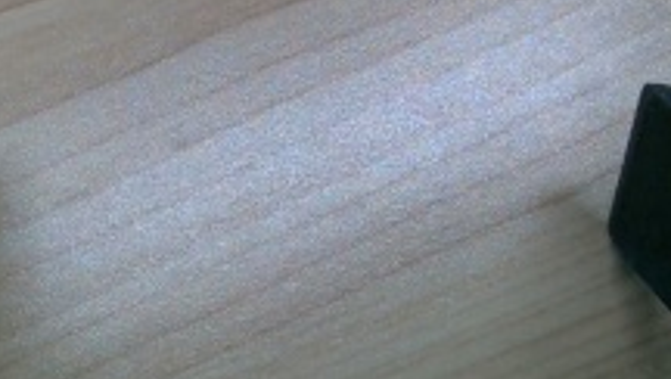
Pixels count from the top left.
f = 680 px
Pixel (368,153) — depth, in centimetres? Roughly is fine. The camera is 10 centimetres from pixel (368,153).
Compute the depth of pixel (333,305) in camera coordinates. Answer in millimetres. Estimated at 97 millimetres.
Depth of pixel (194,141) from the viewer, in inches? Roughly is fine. It's about 4 inches away.
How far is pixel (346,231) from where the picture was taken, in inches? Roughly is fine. Pixel (346,231) sits about 4 inches away.
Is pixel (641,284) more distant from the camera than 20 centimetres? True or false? false
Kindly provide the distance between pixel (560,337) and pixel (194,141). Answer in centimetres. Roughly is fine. I get 6 centimetres.
